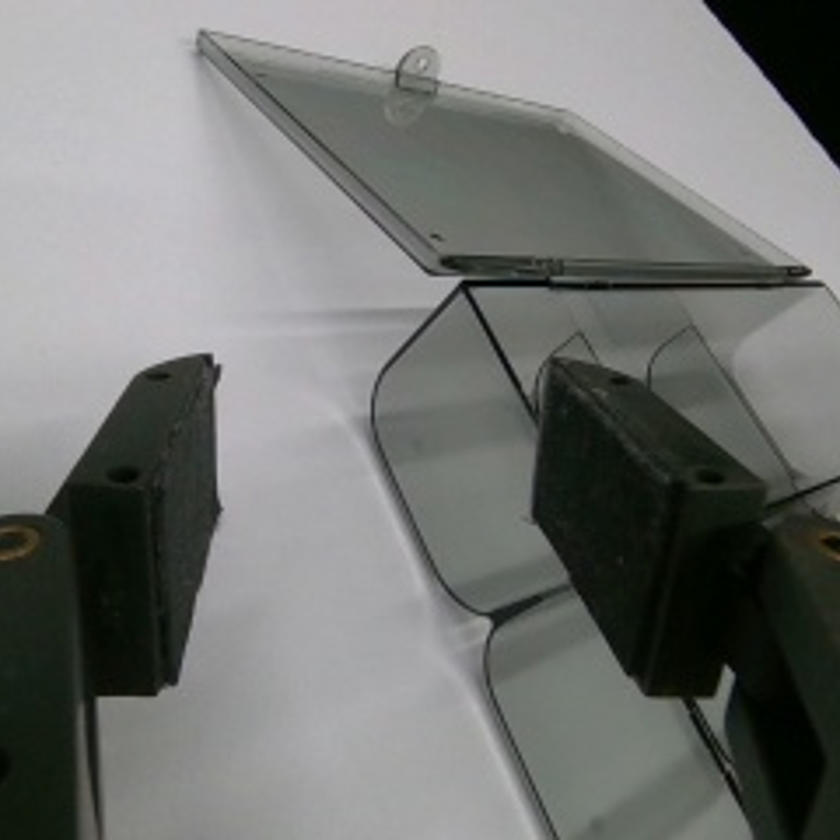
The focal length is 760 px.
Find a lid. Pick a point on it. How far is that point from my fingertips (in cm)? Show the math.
Where the fingertips would meet: pixel (396, 434), depth ≈ 11.2 cm
Lid: pixel (495, 183), depth ≈ 22.3 cm
Ahead = object depth − fingertip depth = 22.3 − 11.2 = 11.1 cm
Right of the fingertips ≈ 3.9 cm
Down from the fingertips ≈ -7.1 cm
Total distance = √(ahead² + right² + down²) = √(11.1² + 3.9² + (-7.1)²) = 13.7 cm
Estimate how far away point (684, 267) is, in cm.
20.8
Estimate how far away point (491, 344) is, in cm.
14.7
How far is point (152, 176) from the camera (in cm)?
19.0
